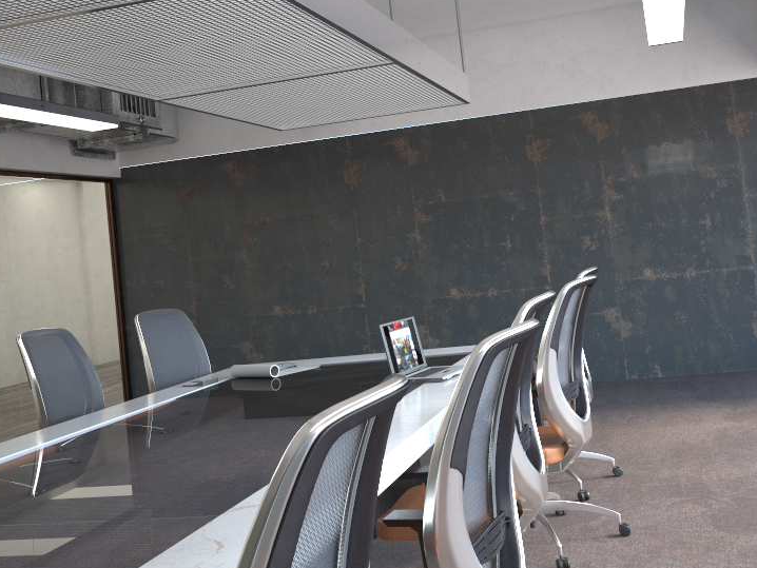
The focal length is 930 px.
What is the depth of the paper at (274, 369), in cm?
537.5
